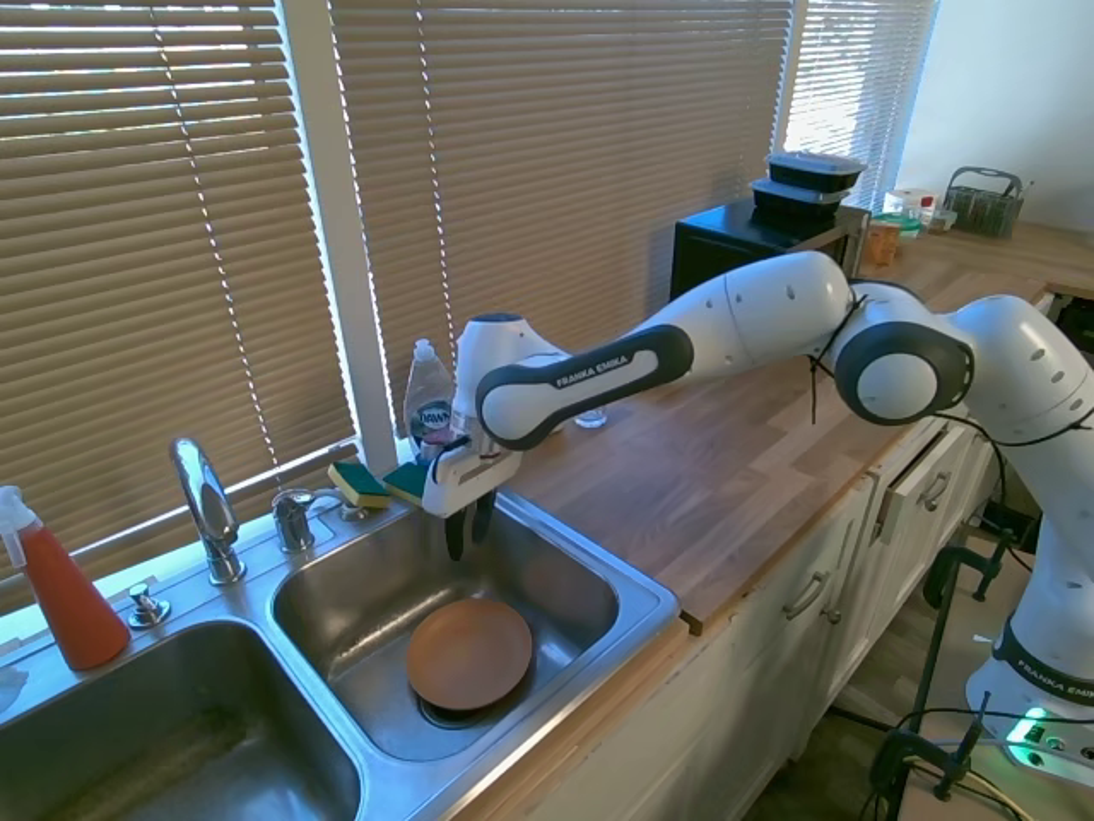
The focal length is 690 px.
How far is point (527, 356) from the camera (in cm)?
87.3
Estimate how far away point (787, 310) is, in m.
0.713
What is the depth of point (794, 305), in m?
0.710
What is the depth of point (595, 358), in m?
0.746
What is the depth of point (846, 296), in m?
0.711
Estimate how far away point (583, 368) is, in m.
0.749
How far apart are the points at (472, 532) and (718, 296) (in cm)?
51.1
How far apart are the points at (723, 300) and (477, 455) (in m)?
0.380
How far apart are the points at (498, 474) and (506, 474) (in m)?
0.027
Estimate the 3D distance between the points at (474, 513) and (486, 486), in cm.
7.1
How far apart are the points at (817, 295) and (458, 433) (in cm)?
46.8
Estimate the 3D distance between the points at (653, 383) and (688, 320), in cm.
7.6
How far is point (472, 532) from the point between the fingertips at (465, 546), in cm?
2.6
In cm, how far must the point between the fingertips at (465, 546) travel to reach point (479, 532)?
2.9
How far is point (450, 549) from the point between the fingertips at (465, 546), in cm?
3.2
